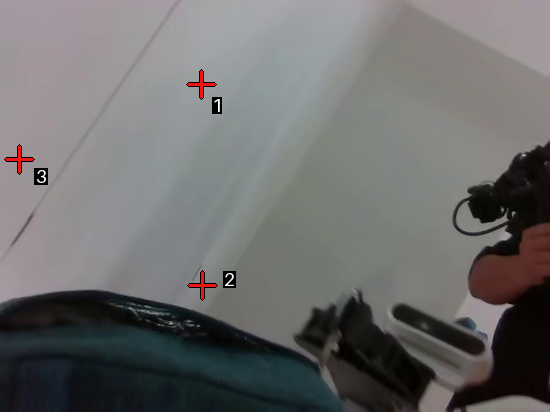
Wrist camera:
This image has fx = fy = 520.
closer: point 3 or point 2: Point 3.
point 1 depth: 29.6 inches.
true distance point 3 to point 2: 33.3 inches.
